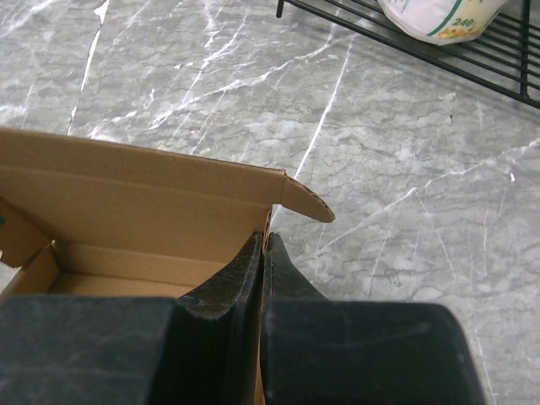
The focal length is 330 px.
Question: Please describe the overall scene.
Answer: An open brown cardboard box lies on a grey marble-patterned surface, with the dark fingers of a gripper at its edge. A black wire rack holding a white package with printed markings is partly visible at the upper right.

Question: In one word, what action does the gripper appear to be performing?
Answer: Grasping

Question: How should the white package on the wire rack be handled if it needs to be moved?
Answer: It should be held gently around its body so that the packaging is not torn or crushed.

Question: What's the depth to the box at <143, 198>? Use a full sentence.
Answer: The picture puts the box at <143, 198> at a depth of 13.6 centimetres.

Question: Guess how far the spot at pixel <338, 261> is from the lens. Use a full sentence.
Answer: Measured from the camera, the spot at pixel <338, 261> is 21.9 centimetres away.

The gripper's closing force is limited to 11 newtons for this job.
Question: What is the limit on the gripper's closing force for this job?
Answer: 11 newtons

Question: How far from the camera would you say the spot at pixel <100, 247> is? Use a full sentence.
Answer: The range from the camera to the spot at pixel <100, 247> is 18.3 centimetres.

